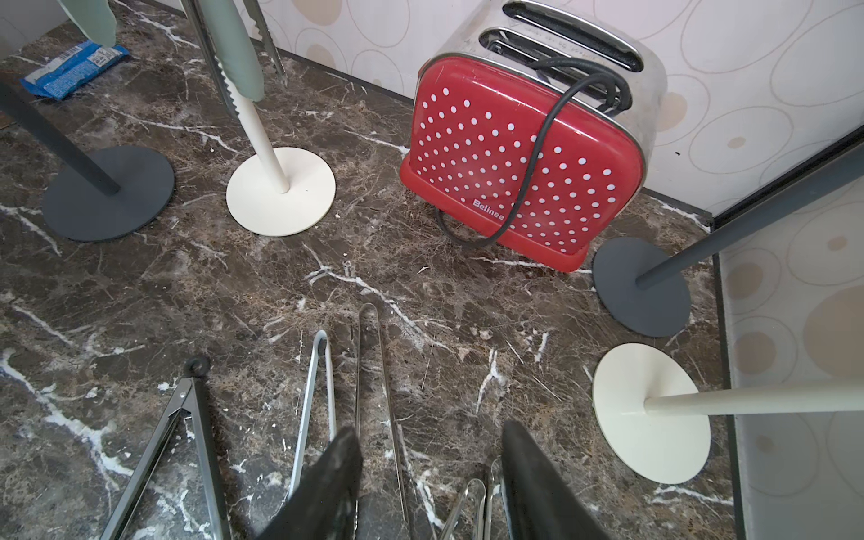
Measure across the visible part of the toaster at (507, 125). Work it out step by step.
Actual size ≈ 22.8 cm
Edges: (415, 101), (646, 162)
Size in the image = √((646 − 415)² + (162 − 101)²) = 239 px
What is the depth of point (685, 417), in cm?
35.0
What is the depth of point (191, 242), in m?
0.371
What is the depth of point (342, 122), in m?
0.482
